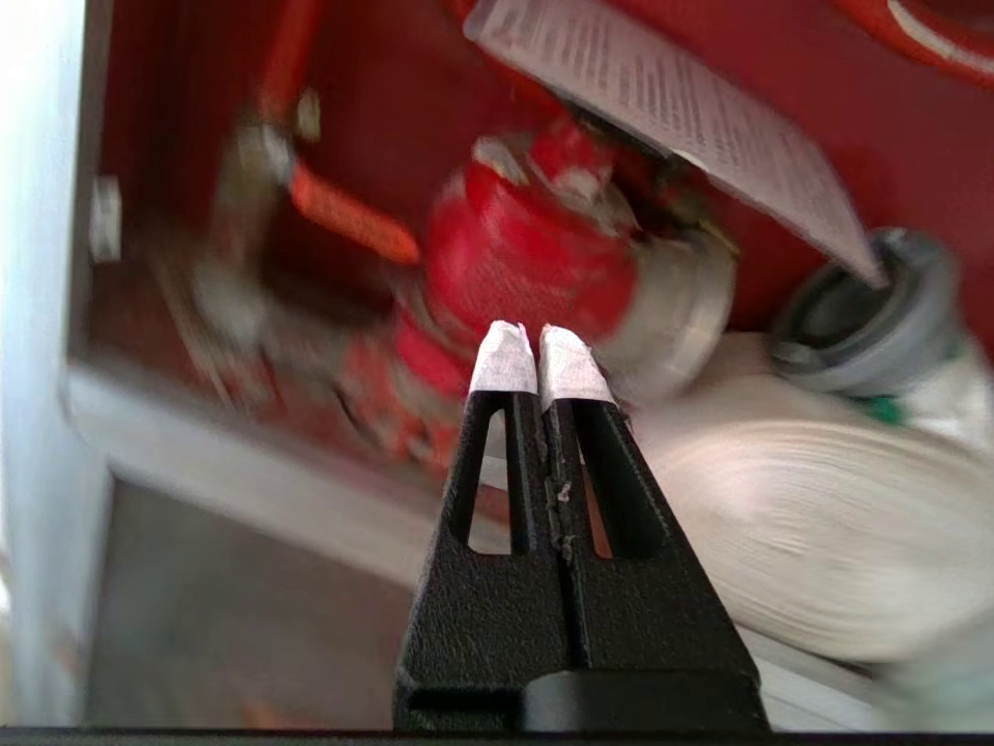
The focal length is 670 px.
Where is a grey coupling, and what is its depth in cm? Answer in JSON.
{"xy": [868, 311], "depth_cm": 37.1}
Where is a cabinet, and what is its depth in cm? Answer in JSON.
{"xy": [44, 311], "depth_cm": 34.9}
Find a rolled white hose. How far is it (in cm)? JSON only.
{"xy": [848, 518], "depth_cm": 42.2}
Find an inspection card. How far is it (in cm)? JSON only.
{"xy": [671, 114], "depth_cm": 27.8}
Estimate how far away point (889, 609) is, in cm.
45.9
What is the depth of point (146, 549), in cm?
50.3
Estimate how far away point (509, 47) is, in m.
0.245
